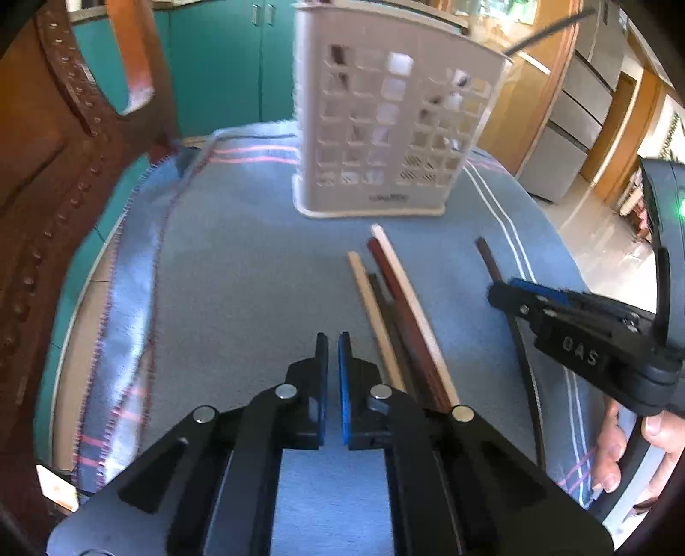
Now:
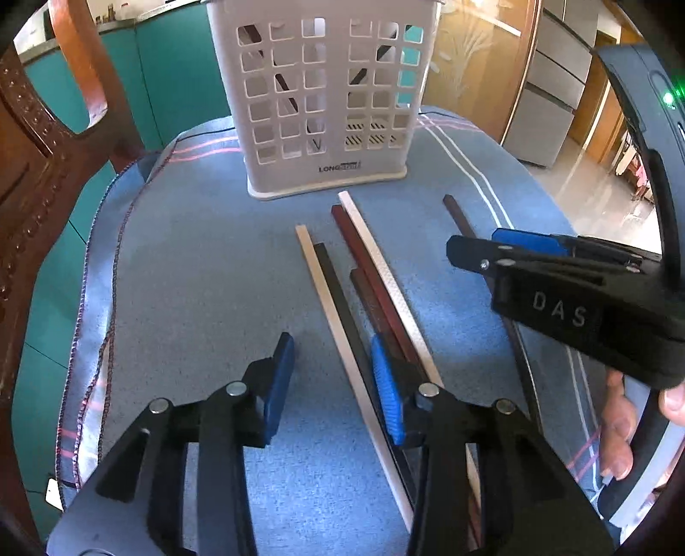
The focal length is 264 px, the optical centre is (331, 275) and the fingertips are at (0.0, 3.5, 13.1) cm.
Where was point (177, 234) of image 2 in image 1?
[223, 240]
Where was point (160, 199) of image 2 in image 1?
[202, 200]
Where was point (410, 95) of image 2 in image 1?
[464, 141]
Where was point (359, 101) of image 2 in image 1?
[421, 141]
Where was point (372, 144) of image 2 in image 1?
[422, 182]
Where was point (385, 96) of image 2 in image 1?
[443, 139]
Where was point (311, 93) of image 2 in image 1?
[382, 127]
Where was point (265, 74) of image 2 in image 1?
[343, 98]
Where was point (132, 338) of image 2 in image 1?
[173, 345]
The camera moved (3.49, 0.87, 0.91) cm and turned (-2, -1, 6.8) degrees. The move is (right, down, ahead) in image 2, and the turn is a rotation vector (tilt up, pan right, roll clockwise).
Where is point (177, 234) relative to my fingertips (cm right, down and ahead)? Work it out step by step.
Same point in image 1: (223, 240)
Lens distortion: too large to triangulate
Depth by eye: about 16.2 cm
Right of the camera: about -10.9 cm
Down from the camera: about -2.9 cm
From the fingertips = (right, down, depth) - fingertips = (-10.9, -2.9, 16.2) - (0.0, 3.5, 13.1) = (-10.9, -6.4, 3.1) cm
Between the fingers? no
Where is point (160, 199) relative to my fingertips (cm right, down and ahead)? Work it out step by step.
Same point in image 1: (202, 200)
Lens distortion: too large to triangulate
Depth by eye: about 17.5 cm
Right of the camera: about -13.9 cm
Down from the camera: about -6.2 cm
From the fingertips = (right, down, depth) - fingertips = (-13.9, -6.2, 17.5) - (0.0, 3.5, 13.1) = (-13.9, -9.7, 4.4) cm
Between the fingers? no
